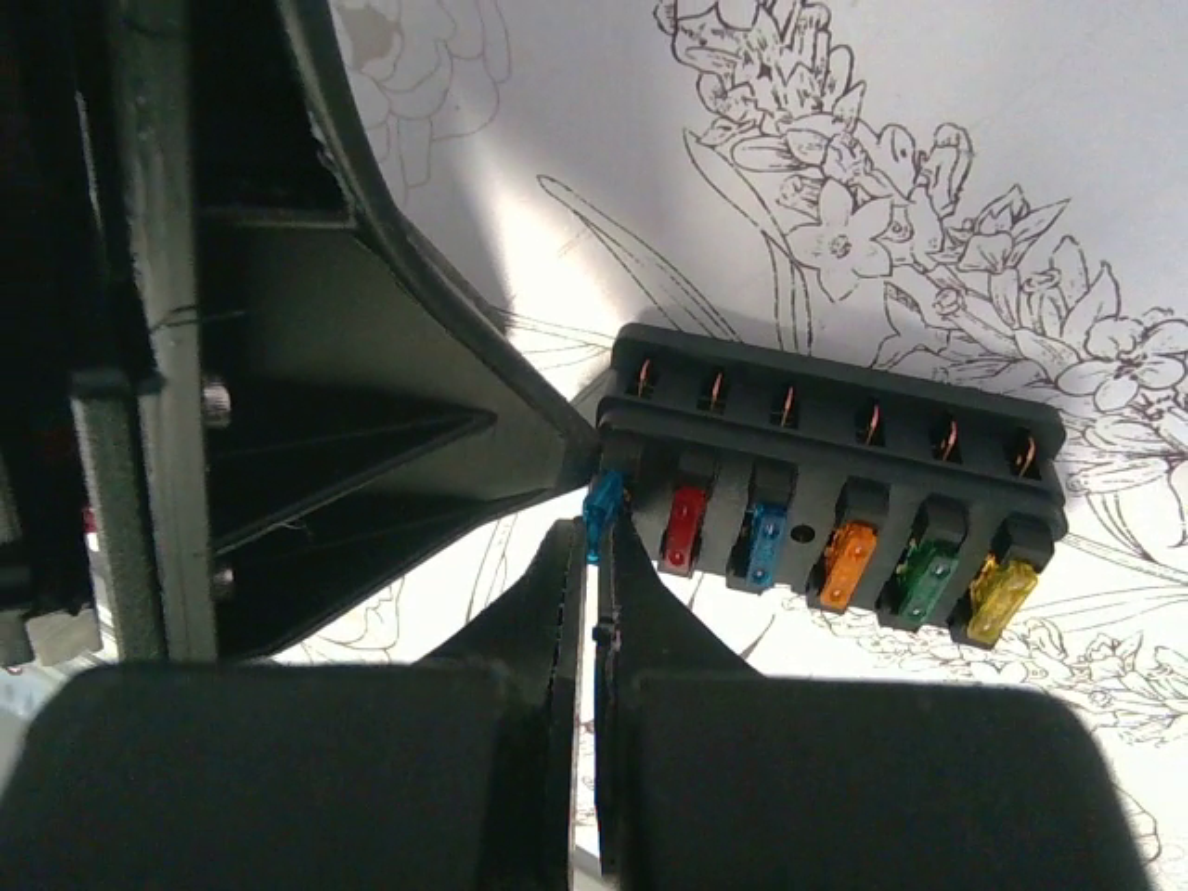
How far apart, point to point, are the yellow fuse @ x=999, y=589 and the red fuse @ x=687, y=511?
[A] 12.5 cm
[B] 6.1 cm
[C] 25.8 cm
B
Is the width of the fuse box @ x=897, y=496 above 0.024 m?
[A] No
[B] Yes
B
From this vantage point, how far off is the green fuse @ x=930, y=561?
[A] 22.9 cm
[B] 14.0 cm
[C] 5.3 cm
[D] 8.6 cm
B
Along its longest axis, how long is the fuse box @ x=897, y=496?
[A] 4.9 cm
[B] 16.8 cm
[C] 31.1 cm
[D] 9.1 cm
D
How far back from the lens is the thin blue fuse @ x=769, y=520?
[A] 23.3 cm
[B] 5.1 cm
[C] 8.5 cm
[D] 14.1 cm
D
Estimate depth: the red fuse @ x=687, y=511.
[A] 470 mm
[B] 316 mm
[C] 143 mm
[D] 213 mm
C
